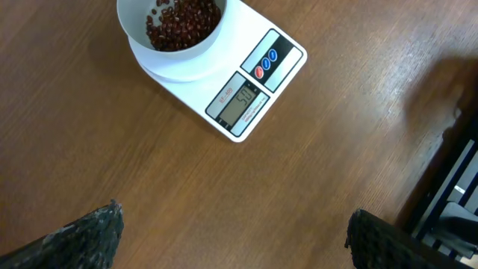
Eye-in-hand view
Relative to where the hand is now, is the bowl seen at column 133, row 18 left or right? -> Left!
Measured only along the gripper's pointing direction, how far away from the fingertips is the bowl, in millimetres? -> 241 mm in the pointing direction.
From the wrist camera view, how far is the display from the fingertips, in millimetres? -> roughly 229 mm
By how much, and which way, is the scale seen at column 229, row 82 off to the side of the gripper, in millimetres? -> That's 12 mm to the left.
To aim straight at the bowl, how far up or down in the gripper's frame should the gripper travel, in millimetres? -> You need 71 mm up.
